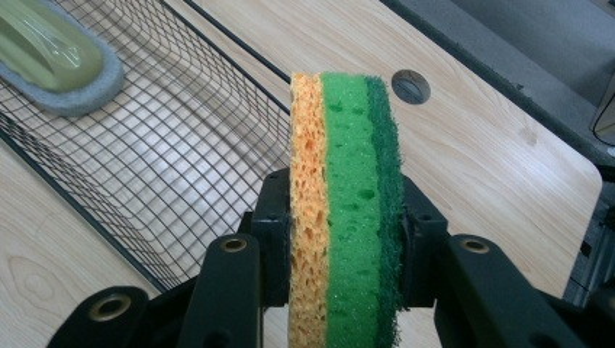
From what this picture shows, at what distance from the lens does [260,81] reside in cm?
32.9

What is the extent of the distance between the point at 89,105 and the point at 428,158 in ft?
1.082

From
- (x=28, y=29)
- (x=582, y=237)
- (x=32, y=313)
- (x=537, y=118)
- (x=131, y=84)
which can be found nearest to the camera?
(x=32, y=313)

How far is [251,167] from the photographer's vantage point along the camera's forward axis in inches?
11.62

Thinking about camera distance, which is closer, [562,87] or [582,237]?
[582,237]

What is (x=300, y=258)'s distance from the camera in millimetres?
75

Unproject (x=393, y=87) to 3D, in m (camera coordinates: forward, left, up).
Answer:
(0.368, -0.101, 0.101)

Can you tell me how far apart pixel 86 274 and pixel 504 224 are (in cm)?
38.5

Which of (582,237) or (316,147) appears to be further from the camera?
(582,237)

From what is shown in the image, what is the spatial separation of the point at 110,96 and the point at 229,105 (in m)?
0.106

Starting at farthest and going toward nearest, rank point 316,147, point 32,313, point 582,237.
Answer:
point 582,237
point 32,313
point 316,147

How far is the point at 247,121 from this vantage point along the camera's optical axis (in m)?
0.311

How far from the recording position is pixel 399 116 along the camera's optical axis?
0.349m

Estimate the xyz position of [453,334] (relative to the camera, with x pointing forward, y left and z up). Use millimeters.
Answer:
(66, -31, -34)

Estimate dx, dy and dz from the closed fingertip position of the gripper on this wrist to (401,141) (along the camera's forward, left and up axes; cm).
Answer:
(22.6, -9.2, 4.1)

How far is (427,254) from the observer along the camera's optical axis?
0.247ft

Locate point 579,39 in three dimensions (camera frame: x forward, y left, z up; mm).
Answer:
(1319, -1147, 563)

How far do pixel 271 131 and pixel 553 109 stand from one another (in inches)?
50.23

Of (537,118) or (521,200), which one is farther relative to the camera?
(537,118)

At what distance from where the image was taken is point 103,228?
0.181m

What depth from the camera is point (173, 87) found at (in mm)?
309

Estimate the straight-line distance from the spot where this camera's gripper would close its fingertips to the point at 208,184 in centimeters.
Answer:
19.5

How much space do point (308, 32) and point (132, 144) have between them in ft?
0.739

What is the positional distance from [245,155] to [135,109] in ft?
0.366

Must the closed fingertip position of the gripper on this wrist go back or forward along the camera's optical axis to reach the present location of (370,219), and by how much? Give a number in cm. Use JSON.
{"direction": "back", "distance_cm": 3.7}

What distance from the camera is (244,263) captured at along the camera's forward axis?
0.214ft

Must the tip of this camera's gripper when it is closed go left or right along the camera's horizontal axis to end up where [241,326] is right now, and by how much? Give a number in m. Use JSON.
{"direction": "left", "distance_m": 0.019}
